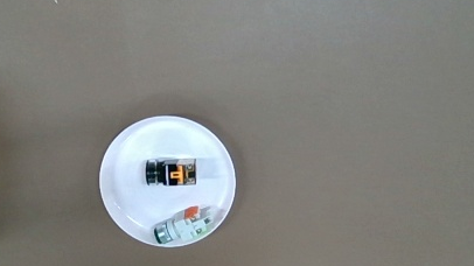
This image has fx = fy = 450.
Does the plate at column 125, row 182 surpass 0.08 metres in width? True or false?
True
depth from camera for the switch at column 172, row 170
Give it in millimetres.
Roughly 592 millimetres from the viewpoint.
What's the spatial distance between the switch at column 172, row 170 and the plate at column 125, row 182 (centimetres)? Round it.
8 centimetres or so.
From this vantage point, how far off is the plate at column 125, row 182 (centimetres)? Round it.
63 centimetres or so.
